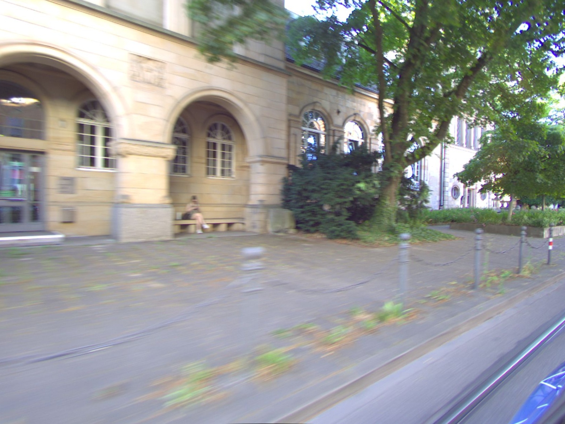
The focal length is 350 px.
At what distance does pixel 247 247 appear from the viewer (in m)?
9.32

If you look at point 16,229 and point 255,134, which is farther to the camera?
point 255,134

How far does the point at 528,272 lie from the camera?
7368 mm

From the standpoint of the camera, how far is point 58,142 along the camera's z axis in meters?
10.3

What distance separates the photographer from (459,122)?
3167cm

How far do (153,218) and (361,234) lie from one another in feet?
21.1

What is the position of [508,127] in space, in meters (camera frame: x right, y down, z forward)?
(10.32, -3.71, 16.36)

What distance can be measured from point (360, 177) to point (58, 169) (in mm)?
9288

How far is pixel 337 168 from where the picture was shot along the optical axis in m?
12.2

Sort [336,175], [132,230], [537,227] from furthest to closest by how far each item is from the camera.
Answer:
[537,227], [336,175], [132,230]

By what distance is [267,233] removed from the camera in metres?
12.8

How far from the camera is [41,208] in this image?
408 inches

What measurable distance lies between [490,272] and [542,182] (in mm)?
14376

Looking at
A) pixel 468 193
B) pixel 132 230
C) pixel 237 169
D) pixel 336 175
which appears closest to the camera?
pixel 132 230

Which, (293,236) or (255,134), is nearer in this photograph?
(293,236)

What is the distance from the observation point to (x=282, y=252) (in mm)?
8734

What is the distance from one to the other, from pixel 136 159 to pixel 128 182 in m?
0.67

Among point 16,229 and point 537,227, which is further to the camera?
point 537,227

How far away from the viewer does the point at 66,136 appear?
10498 millimetres

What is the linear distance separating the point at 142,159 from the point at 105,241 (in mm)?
2447

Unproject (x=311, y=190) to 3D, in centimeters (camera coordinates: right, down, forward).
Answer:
(94, -66, 1153)

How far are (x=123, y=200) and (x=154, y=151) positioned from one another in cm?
163

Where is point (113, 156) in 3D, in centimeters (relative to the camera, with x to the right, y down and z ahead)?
(-494, -157, 1008)
